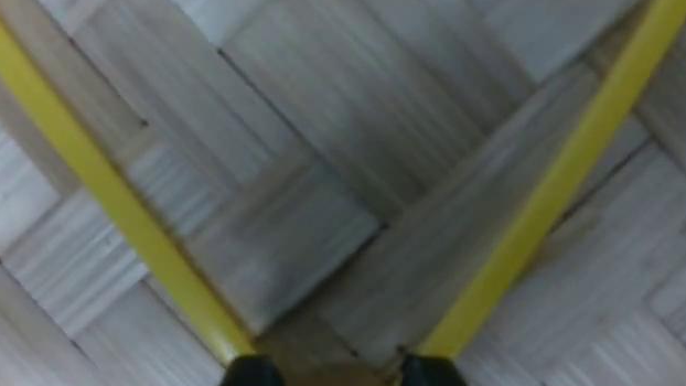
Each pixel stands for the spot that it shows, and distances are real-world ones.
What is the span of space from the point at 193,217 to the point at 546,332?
4.8 centimetres

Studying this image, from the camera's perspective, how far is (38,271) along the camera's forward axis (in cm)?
13.3

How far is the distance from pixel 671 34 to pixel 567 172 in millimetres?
21

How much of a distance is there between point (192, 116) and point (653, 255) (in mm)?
62

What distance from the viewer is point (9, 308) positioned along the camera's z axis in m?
0.134

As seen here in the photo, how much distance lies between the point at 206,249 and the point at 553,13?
0.174ft

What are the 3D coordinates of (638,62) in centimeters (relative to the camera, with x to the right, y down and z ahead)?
(3.7, -1.6, 12.5)

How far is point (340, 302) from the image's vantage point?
0.128m

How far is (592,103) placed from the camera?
12.6cm

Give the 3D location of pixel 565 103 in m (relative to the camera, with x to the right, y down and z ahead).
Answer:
(0.028, -0.011, 0.126)

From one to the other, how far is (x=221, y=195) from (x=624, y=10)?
5.6 centimetres

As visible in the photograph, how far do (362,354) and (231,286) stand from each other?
0.019 m

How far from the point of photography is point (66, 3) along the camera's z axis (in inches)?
5.06

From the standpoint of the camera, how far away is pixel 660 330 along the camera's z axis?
131 mm

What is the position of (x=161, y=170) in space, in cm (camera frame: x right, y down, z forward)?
(-2.4, -0.3, 13.0)

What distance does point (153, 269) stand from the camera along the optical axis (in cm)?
13.0

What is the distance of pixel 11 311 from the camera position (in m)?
0.134

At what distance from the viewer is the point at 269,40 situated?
4.98 inches
